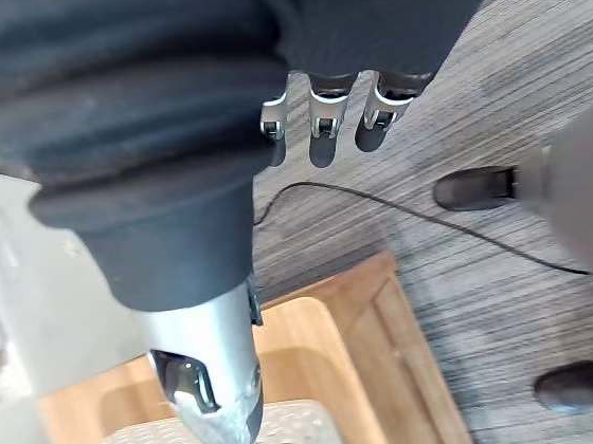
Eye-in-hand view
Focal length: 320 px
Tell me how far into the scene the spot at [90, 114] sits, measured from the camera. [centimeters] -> 3.9 centimeters.
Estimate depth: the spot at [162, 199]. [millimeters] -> 47 millimeters.
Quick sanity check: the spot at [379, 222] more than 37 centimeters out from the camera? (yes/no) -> Yes.
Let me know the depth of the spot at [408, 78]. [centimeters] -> 11.6 centimeters.
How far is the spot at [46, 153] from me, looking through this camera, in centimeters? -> 4.1 centimeters.
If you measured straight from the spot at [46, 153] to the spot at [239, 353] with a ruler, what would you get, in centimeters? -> 5.0 centimeters.
